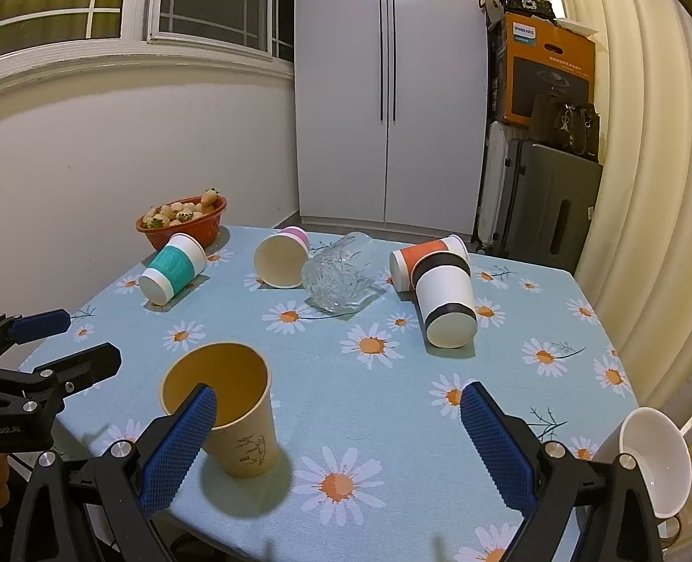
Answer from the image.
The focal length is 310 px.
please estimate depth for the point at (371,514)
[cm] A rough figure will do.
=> 16 centimeters
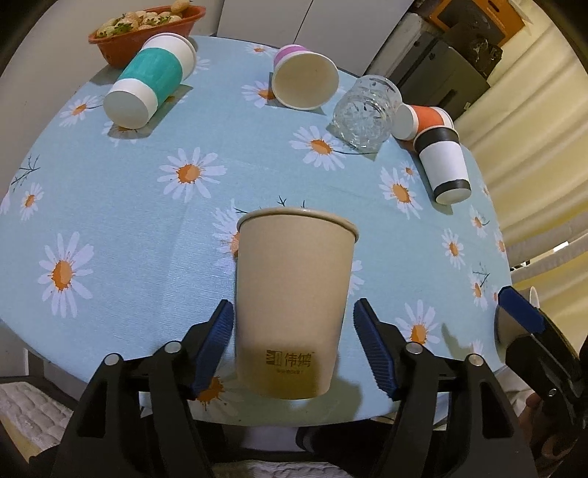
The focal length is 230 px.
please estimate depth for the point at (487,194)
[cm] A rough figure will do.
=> 37 centimeters
